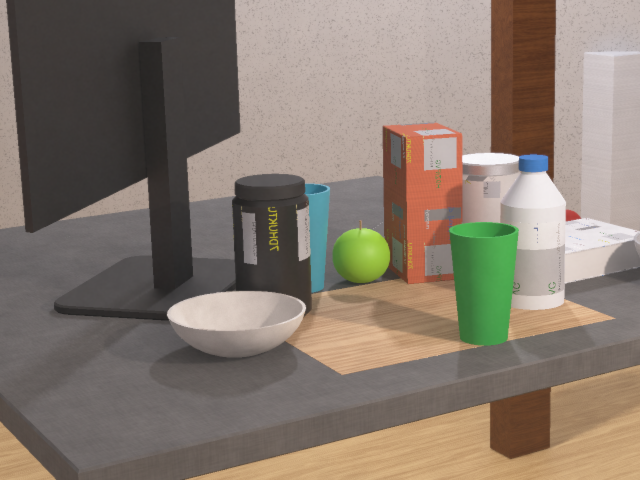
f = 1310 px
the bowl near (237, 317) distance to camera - 1.31m
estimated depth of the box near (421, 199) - 1.45m
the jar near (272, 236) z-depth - 1.31m
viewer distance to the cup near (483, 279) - 1.23m
